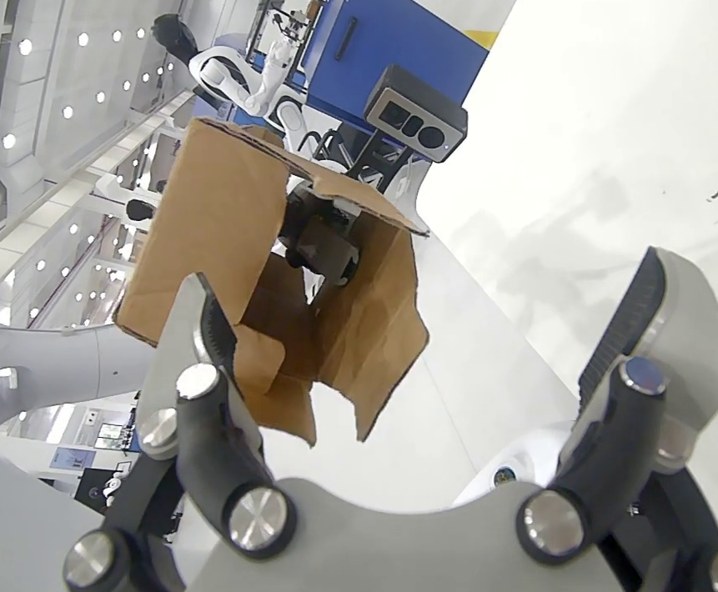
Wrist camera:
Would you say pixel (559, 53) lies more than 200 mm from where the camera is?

yes

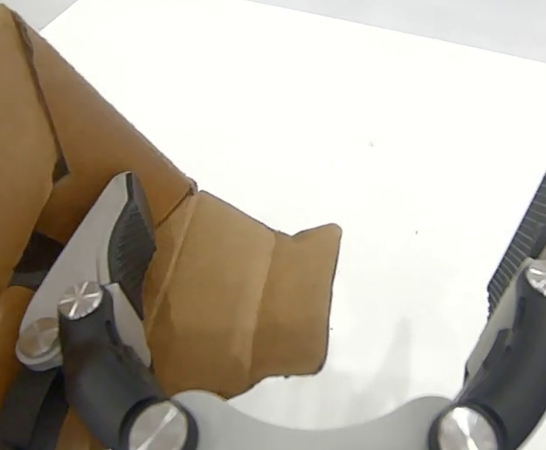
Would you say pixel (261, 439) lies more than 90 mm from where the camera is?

no

